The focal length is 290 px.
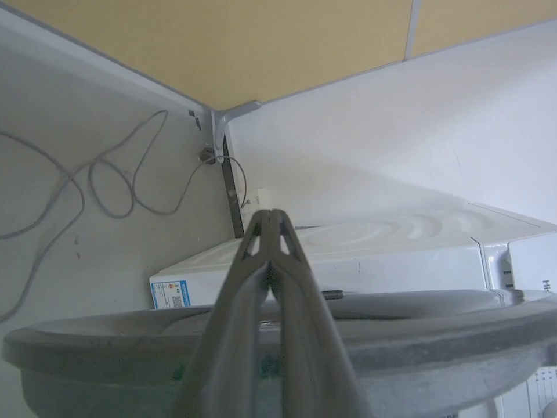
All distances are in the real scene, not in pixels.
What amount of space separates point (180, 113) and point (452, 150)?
96.8cm

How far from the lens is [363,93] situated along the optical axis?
1.050 metres

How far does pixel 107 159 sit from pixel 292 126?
693mm

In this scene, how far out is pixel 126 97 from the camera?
2.571ft

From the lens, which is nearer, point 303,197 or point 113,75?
point 113,75

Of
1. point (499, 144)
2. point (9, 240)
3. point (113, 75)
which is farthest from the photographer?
point (499, 144)

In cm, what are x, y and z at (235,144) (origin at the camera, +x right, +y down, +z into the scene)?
(-19.1, -28.0, 123.4)

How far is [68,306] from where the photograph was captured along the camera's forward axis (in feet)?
1.830

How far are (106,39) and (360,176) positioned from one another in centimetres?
87.3

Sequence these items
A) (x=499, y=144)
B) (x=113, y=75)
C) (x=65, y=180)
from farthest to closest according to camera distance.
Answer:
(x=499, y=144), (x=113, y=75), (x=65, y=180)

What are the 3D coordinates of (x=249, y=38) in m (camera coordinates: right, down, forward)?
(-0.071, -0.408, 0.662)

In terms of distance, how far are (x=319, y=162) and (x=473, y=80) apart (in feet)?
1.941

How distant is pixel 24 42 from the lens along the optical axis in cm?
54.5

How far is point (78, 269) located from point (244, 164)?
76.4cm

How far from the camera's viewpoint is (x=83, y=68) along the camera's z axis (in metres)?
0.669

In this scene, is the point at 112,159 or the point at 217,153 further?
the point at 217,153

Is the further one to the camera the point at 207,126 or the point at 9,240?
the point at 207,126

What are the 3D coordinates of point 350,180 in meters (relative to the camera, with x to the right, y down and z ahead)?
(0.271, -0.109, 1.083)

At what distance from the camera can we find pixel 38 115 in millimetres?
559

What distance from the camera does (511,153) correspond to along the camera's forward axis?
3.049 feet

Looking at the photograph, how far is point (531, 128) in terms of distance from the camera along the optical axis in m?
0.907

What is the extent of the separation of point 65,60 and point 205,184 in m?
0.554

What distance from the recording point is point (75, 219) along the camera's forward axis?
60.2 centimetres
